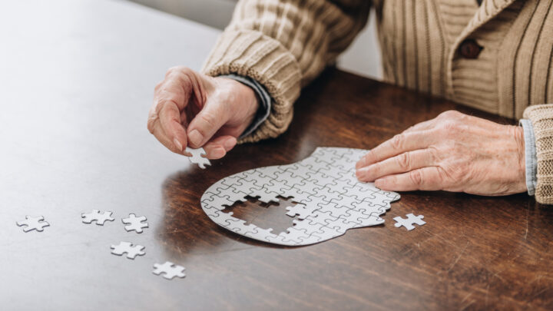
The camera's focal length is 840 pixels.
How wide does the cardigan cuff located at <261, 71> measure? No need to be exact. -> The cardigan cuff located at <261, 71>: about 11 cm.
